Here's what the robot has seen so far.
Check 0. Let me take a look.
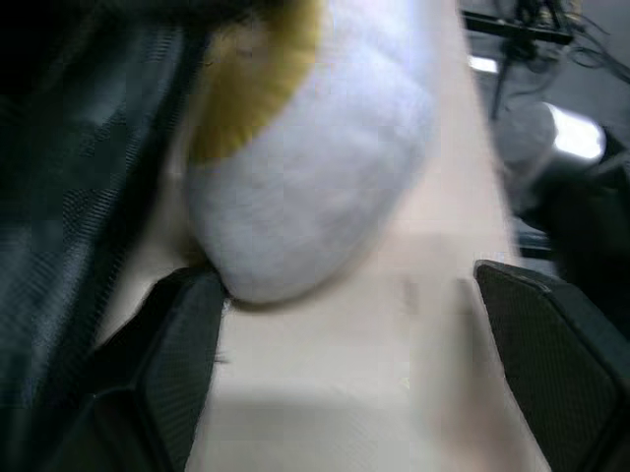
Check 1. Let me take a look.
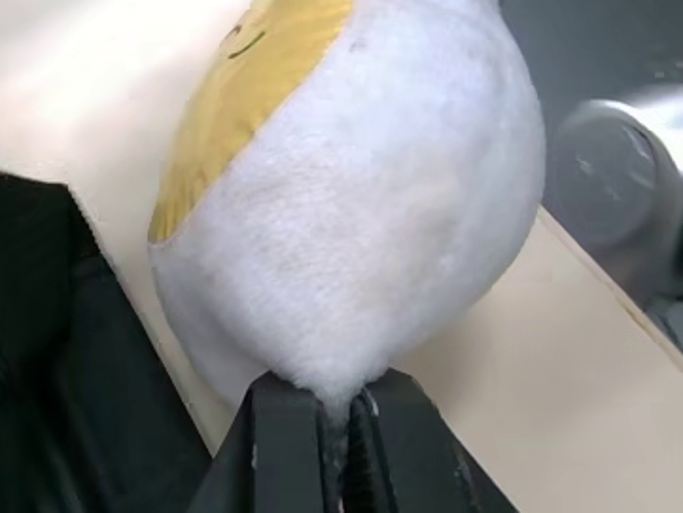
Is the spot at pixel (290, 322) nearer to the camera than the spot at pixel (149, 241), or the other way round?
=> the spot at pixel (290, 322)
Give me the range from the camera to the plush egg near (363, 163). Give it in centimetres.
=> 8.8cm
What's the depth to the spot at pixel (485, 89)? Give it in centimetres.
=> 9.9cm
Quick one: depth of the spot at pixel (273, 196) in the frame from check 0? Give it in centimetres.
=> 7.4cm
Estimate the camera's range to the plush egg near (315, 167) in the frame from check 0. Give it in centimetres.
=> 7.2cm
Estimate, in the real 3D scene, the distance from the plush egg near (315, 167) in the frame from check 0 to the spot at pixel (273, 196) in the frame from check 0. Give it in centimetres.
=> 1.0cm
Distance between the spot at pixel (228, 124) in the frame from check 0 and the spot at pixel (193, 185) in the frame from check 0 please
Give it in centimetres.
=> 1.4cm
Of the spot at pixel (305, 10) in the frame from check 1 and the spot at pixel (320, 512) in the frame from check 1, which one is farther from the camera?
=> the spot at pixel (305, 10) in the frame from check 1
